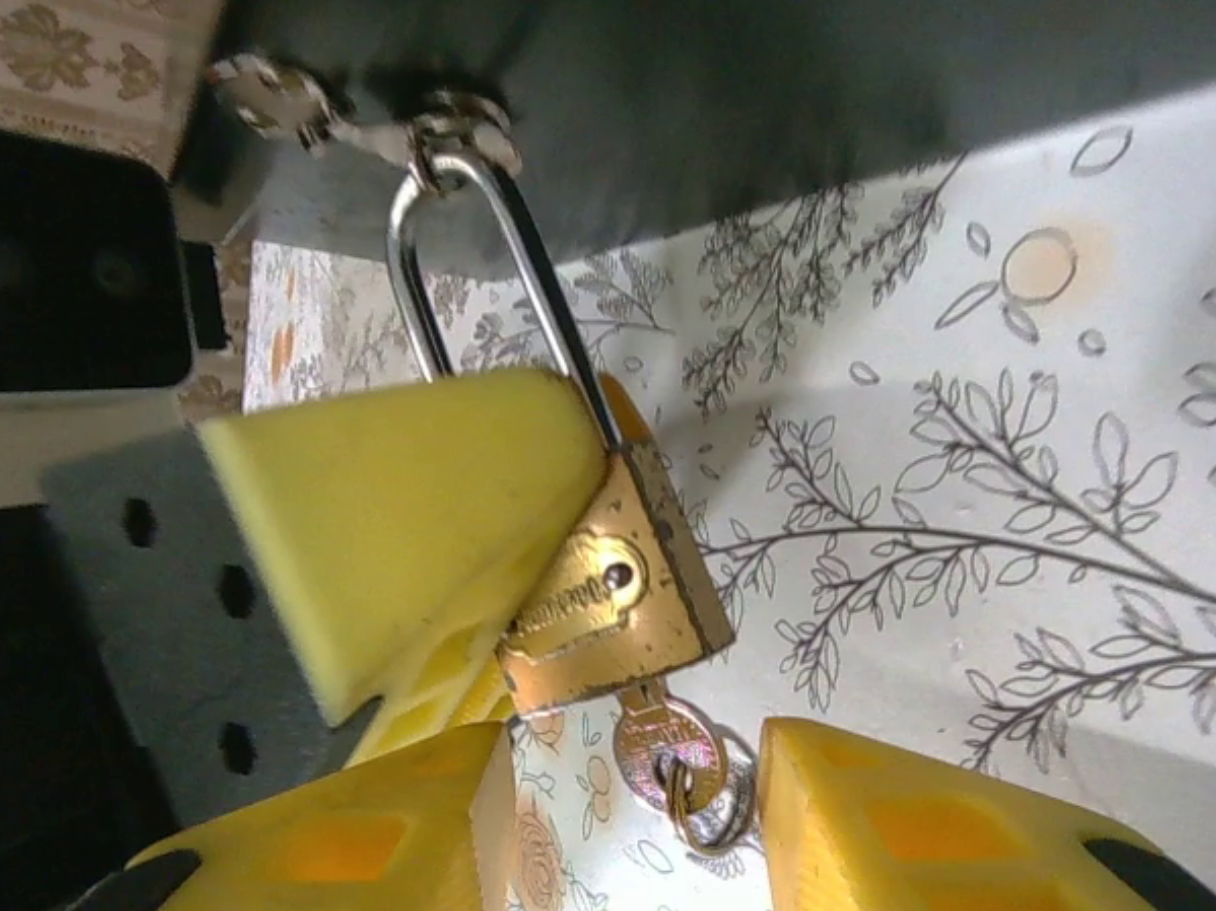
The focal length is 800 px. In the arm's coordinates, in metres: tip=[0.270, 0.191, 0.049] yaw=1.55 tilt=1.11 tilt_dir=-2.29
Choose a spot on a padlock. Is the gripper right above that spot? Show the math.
Padlock: pixel (612, 593)
Spot straight below the gripper: (856, 727)
Offset right in the picture ~ 0.006 m, ignoring height (the point only appears left of the landing spot because of the viewpoint)
Offset up in the picture ~ 0.020 m
Picture right, in the arm's axes = (cos(yaw), sin(yaw)) = (cos(1.55), sin(1.55)) = (0.021, 1.000)
Picture up, in the arm's axes = (-sin(yaw), cos(yaw)) = (-1.000, 0.021)
Move = offset right * picture right + offset up * picture up = 0.006 * (0.021, 1.000) + 0.020 * (-1.000, 0.021) = (-0.020, 0.006) m
New position = tip + move = (0.270, 0.191) + (-0.020, 0.006) = (0.250, 0.197) m
Distance to move = sqrt((-0.020)**2 + 0.006**2) = 0.021 m
Lined up (within 0.02 m)? 0.021 >= 0.02, so no
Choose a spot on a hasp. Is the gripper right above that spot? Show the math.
Hasp: pixel (449, 132)
Spot straight below the gripper: (856, 727)
Offset right in the picture ~ -0.011 m
Offset up in the picture ~ 0.081 m
Picture right, in the arm's axes = (cos(yaw), sin(yaw)) = (cos(1.55), sin(1.55)) = (0.021, 1.000)
Picture up, in the arm's axes = (-sin(yaw), cos(yaw)) = (-1.000, 0.021)
Move = offset right * picture right + offset up * picture up = -0.011 * (0.021, 1.000) + 0.081 * (-1.000, 0.021) = (-0.081, -0.009) m
New position = tip + move = (0.270, 0.191) + (-0.081, -0.009) = (0.189, 0.182) m
Distance to move = sqrt((-0.081)**2 + (-0.009)**2) = 0.081 m
Lined up (within 0.02 m)? 0.081 >= 0.02, so no
